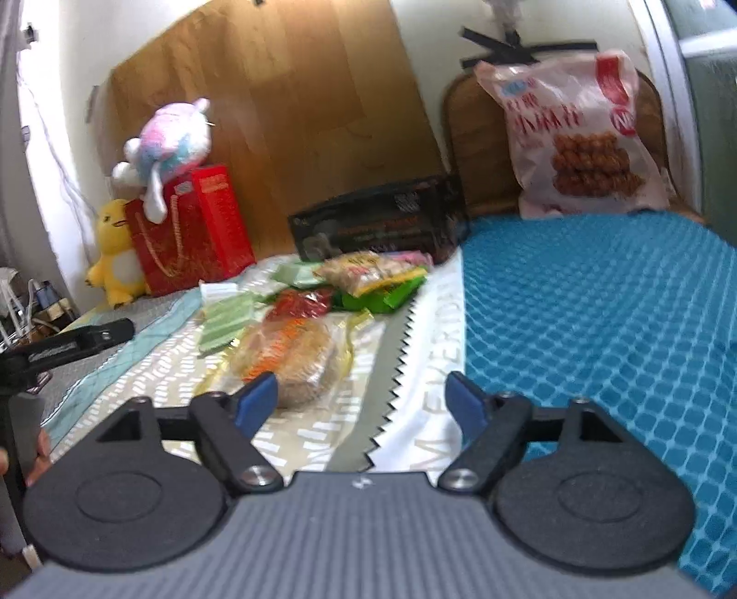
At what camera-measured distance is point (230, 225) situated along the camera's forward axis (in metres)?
0.52

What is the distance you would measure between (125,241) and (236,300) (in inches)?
14.36

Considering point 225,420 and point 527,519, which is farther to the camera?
point 225,420

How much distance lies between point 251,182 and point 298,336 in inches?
15.94

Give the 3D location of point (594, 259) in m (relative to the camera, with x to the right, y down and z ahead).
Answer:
(0.194, -0.029, 0.234)

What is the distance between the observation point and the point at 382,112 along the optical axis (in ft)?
1.41

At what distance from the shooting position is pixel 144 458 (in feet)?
0.17

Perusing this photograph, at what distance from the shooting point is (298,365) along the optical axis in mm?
187

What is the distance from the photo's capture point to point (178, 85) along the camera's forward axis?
0.47 metres

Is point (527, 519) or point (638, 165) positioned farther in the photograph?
point (638, 165)

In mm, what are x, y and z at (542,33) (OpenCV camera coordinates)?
(269, -383, 338)

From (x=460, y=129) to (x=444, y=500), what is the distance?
46.5cm

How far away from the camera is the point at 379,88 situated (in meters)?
0.42

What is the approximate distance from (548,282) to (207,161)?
1.814ft

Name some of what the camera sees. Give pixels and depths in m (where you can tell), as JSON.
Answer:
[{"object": "blue mat", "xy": [599, 299], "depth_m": 0.188}, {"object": "round clear-wrapped cake", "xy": [289, 357]}, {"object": "big pink snack bag", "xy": [575, 138], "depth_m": 0.303}]

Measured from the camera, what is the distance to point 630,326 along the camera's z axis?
5.78 inches

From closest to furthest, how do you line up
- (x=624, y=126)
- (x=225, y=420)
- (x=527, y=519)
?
(x=527, y=519)
(x=225, y=420)
(x=624, y=126)

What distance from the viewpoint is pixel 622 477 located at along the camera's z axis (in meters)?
0.04
